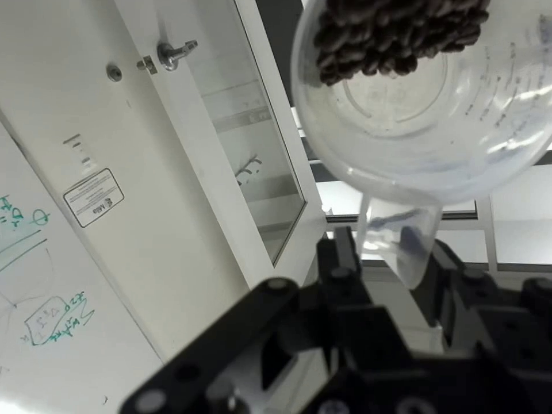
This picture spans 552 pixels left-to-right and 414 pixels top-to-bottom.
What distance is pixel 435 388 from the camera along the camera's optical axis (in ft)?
0.28

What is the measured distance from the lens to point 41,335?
91.2cm

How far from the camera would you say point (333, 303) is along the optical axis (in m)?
0.11

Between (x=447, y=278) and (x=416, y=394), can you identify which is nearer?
(x=416, y=394)

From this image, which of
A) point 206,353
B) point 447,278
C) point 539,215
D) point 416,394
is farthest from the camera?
point 539,215

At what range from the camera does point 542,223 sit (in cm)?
226.1

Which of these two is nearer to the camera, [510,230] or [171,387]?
[171,387]

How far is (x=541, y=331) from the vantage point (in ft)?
0.30

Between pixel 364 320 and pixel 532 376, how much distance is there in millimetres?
35

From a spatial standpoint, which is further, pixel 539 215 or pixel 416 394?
pixel 539 215

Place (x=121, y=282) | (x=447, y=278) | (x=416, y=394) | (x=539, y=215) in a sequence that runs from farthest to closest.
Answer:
(x=539, y=215)
(x=121, y=282)
(x=447, y=278)
(x=416, y=394)

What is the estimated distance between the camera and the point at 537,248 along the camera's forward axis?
90.55 inches

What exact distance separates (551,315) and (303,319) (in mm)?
66

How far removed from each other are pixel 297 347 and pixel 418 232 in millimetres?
63

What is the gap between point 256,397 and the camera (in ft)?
0.34

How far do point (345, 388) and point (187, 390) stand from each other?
32 millimetres

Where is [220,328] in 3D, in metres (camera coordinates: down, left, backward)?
(0.030, 0.013, -0.104)

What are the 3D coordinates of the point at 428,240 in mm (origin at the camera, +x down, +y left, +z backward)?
(12, -54, -147)

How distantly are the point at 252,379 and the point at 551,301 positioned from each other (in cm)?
8.1

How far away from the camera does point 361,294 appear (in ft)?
0.38

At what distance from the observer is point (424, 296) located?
0.454ft

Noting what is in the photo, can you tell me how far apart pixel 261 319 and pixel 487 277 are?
7.0 centimetres

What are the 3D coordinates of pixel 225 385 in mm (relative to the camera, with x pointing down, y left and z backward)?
(38, 11, -90)
